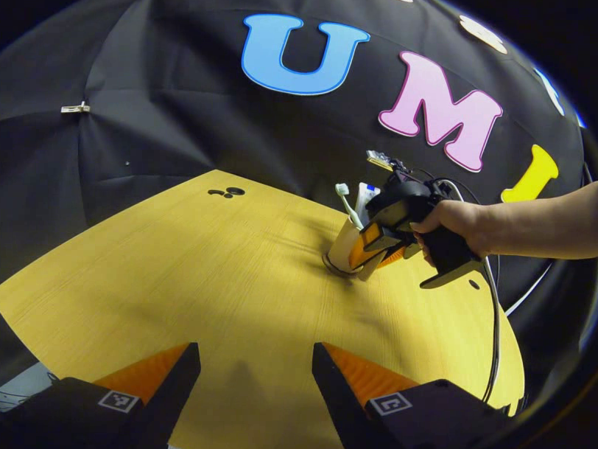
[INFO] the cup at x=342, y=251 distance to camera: 437 millimeters
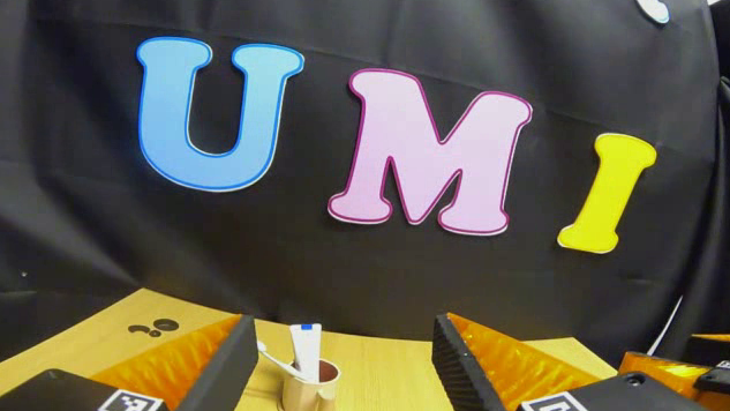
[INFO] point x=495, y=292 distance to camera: 747 millimeters
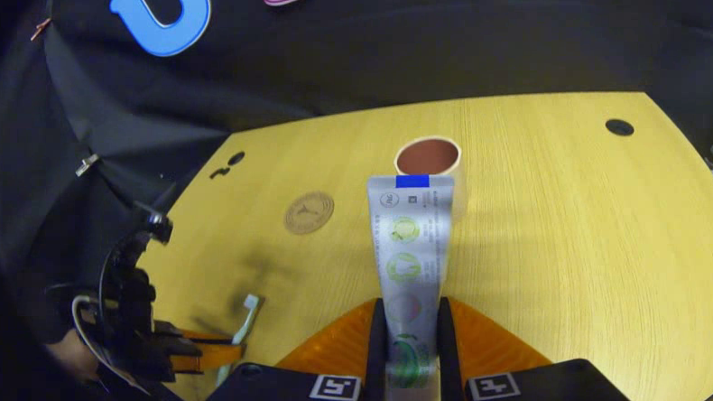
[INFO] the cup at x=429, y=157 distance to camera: 363 millimeters
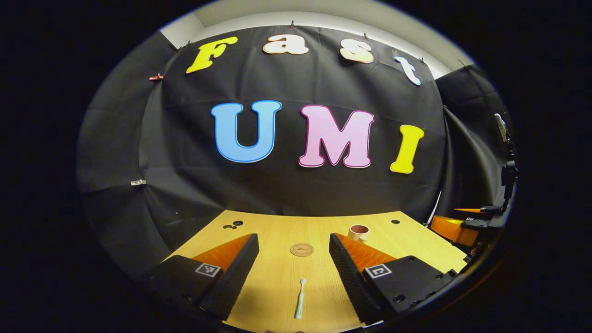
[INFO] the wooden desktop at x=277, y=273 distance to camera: 343 millimeters
